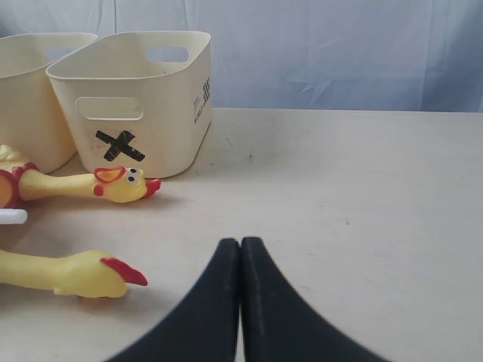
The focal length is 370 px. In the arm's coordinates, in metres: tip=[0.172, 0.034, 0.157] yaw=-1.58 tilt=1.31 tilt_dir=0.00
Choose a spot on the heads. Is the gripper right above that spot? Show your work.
Heads: pixel (121, 185)
Where the gripper would land: below the picture
Error right in the picture: about -0.138 m
Error up in the picture: about 0.259 m
Picture right, in the arm's axes = (cos(yaw), sin(yaw)) = (cos(-1.58), sin(-1.58)) = (-0.009, -1.000)
Picture up, in the arm's axes = (-sin(yaw), cos(yaw)) = (1.000, -0.009)
Move = error right * picture right + error up * picture up = -0.138 * (-0.009, -1.000) + 0.259 * (1.000, -0.009) = (0.260, 0.136) m
Target = tip + move = (0.172, 0.034) + (0.260, 0.136) = (0.432, 0.170) m
Length of the move = sqrt(0.260^2 + 0.136^2) = 0.293 m
Lined up (within 0.02 m)? 0.293 >= 0.02, so no
